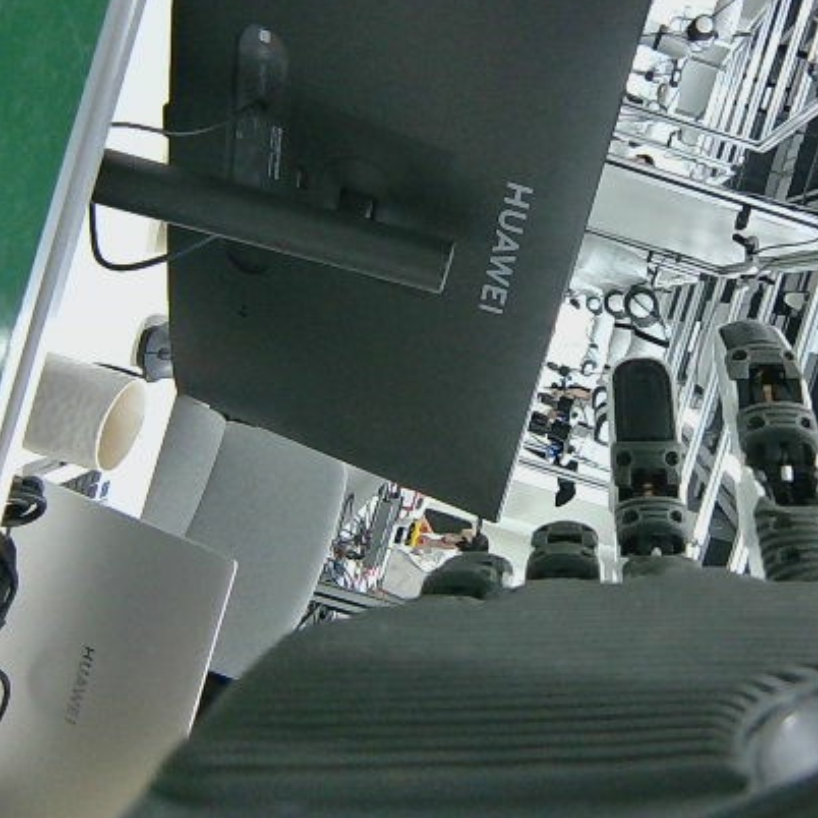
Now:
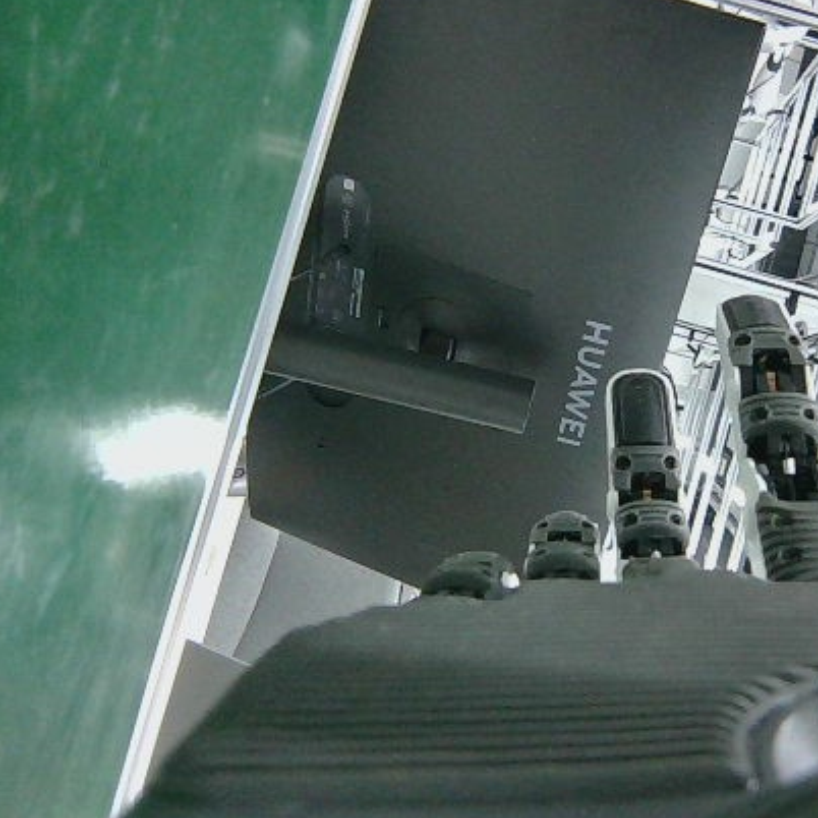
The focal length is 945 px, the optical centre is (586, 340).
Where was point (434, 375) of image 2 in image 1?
[349, 230]
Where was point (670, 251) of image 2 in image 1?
[590, 110]
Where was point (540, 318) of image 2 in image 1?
[460, 179]
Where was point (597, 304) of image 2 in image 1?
[518, 165]
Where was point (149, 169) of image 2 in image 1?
out of view
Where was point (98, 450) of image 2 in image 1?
out of view
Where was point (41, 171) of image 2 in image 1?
out of view
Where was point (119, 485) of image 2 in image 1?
out of view
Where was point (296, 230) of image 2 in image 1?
out of view
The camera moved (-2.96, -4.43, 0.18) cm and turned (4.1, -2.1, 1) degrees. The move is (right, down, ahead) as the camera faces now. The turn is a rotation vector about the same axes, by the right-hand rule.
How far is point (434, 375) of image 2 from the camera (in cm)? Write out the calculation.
Match in image 1: (349, 230)
Lens distortion: small
With the camera's turn undone = (349, 230) rotated by (-4.1, 2.1, -1) degrees = (385, 303)
Parallax in y = 303 - 375 = -72 px
Pixels from centre = 303 - 340 = -37 px
Depth = (focal length × move down - pixels from centre × move ahead) / parallax = (945 × (-4.43) - (-37) × 0.18) / (-72) = (-4186.35 - (-6.66)) / (-72) = -4179.69 / (-72) = 58.1 cm
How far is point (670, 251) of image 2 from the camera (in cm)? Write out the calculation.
Match in image 1: (590, 110)
Lens distortion: small
With the camera's turn undone = (590, 110) rotated by (-4.1, 2.1, -1) degrees = (621, 180)
Parallax in y = 180 - 251 = -71 px
Pixels from centre = 180 - 340 = -160 px
Depth = (focal length × move down - pixels from centre × move ahead) / parallax = (945 × (-4.43) - (-160) × 0.18) / (-71) = (-4186.35 - (-28.8)) / (-71) = -4157.55 / (-71) = 58.6 cm
